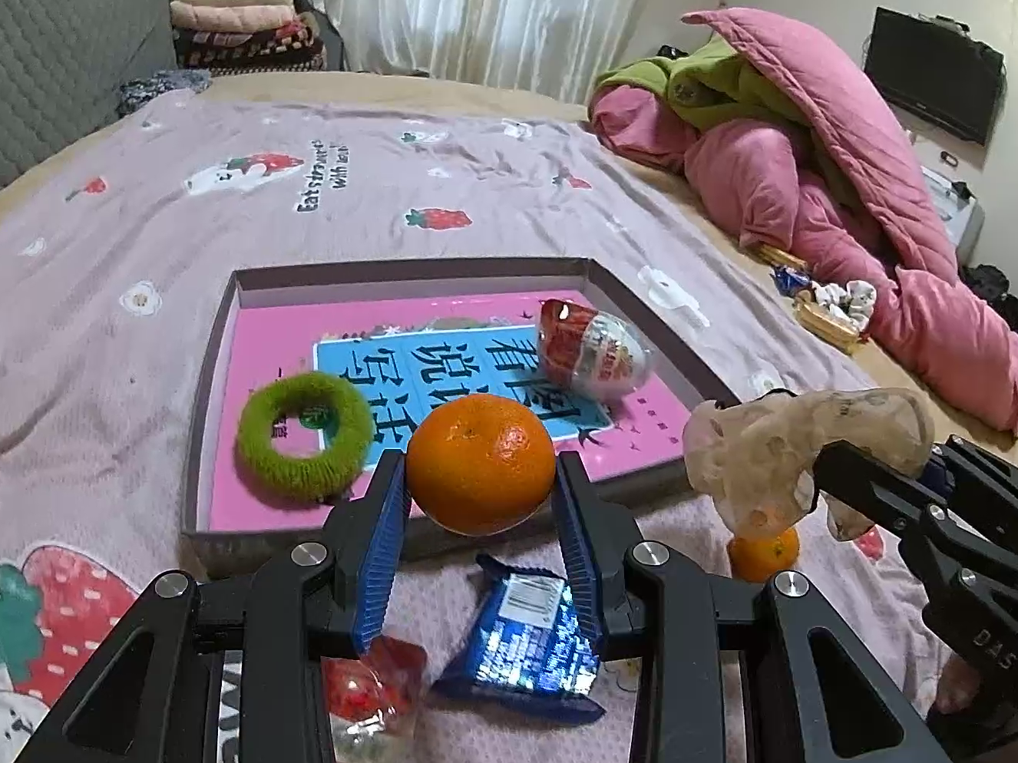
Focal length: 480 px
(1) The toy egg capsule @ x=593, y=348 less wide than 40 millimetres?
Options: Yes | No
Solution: No
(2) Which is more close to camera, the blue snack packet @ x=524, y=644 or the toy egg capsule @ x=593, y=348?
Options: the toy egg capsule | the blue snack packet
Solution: the blue snack packet
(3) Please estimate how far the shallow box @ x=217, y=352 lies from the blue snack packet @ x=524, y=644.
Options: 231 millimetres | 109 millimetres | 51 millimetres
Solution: 231 millimetres
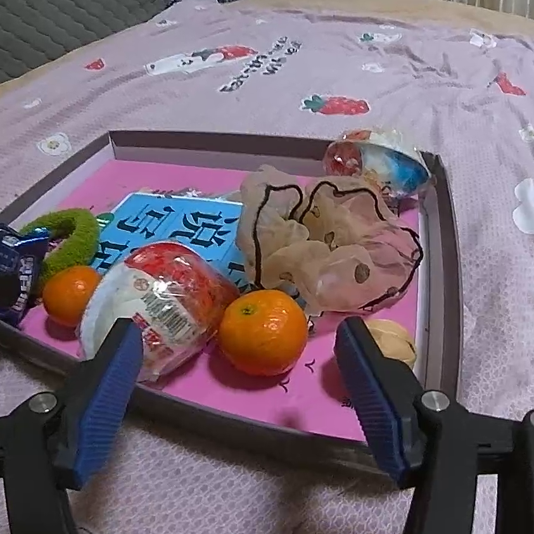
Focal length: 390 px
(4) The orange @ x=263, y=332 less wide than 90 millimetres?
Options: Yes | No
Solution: Yes
